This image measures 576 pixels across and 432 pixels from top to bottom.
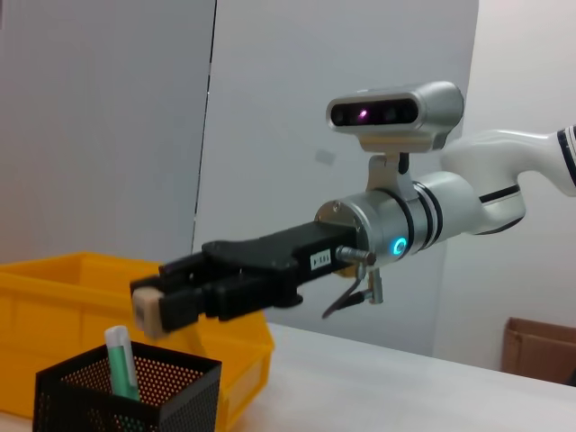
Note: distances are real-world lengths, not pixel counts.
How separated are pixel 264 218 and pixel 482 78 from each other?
2.049m

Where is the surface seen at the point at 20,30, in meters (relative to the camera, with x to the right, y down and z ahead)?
(-0.246, -0.178, 0.520)

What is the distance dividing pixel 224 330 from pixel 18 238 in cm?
22.6

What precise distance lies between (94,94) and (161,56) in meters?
0.150

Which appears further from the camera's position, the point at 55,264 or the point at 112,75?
the point at 112,75

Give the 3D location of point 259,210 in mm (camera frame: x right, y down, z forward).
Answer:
(-36, -14, 886)

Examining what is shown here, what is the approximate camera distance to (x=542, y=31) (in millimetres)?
2502

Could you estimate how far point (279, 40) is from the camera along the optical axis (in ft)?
2.827

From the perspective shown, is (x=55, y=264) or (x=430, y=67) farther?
(x=430, y=67)

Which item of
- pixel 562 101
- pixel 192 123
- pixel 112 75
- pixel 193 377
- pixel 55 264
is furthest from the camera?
pixel 562 101

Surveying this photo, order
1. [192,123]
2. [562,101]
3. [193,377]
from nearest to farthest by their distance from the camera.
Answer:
[193,377]
[192,123]
[562,101]

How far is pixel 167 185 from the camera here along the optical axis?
2.637 feet

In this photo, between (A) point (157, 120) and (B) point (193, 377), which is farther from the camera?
(A) point (157, 120)

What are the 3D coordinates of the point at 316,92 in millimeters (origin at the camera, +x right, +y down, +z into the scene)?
(54, -199, 860)

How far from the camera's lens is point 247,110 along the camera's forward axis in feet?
2.877

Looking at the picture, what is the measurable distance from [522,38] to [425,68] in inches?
78.36

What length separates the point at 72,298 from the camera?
0.424m

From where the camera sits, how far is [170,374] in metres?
0.334

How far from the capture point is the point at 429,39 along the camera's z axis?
83.1 cm

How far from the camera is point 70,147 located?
60.3cm

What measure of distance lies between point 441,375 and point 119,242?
0.440m

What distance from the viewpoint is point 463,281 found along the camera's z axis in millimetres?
2791

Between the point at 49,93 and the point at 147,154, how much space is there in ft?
0.627
